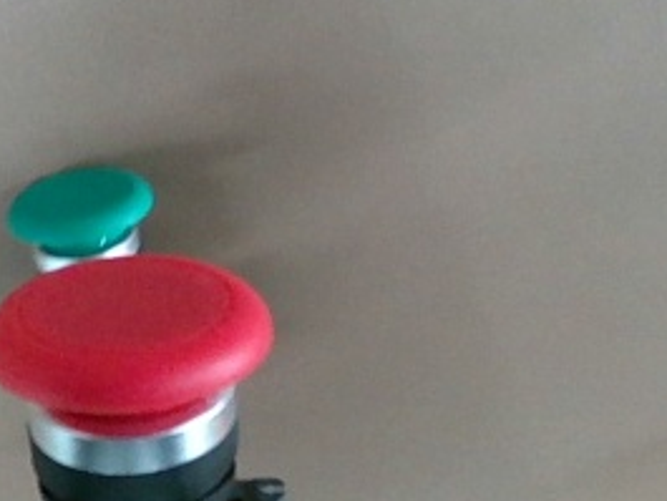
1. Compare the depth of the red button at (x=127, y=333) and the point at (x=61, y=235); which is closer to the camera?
The red button at (x=127, y=333) is the nearer one.
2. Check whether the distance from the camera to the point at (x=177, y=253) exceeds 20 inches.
no
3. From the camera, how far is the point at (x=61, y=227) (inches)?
The point at (x=61, y=227) sits about 9.5 inches away.
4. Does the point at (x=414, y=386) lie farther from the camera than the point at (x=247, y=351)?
yes
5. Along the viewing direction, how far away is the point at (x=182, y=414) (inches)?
That's 4.9 inches.
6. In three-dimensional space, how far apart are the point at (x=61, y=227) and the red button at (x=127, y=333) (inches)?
Around 4.9 inches, point to point.
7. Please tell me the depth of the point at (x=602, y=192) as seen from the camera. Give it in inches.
11.5 inches or so.
